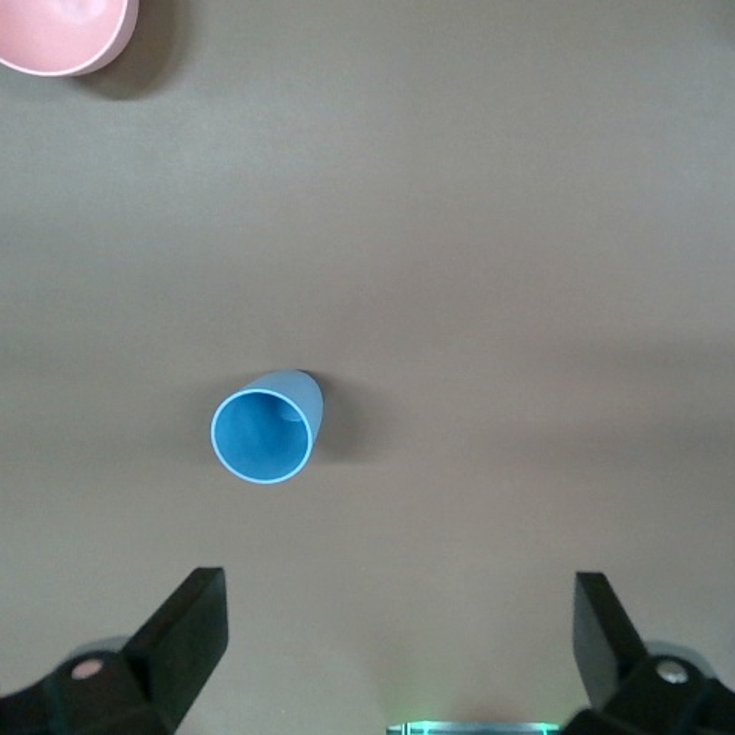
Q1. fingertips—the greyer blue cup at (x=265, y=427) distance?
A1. 40.3 centimetres

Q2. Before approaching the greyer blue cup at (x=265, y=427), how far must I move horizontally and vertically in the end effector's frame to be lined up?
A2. 14.8 centimetres left and 3.6 centimetres down

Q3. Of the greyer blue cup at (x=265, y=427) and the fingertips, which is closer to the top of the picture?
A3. the greyer blue cup at (x=265, y=427)

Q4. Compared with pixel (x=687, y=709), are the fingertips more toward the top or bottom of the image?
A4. top

